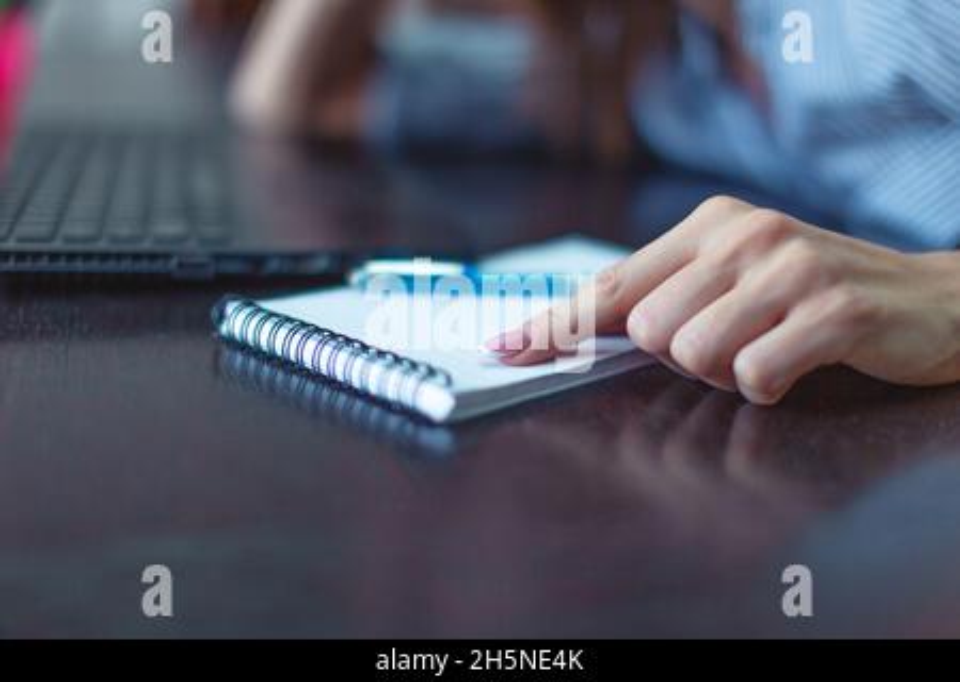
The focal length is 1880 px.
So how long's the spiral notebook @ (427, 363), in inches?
close to 5.4 in
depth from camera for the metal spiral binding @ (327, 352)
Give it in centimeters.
Roughly 63.1 cm.
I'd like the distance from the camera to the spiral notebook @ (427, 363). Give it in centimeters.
Depth: 62.4 cm.
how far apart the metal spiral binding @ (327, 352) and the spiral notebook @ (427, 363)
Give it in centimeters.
Straight line: 3.5 cm.
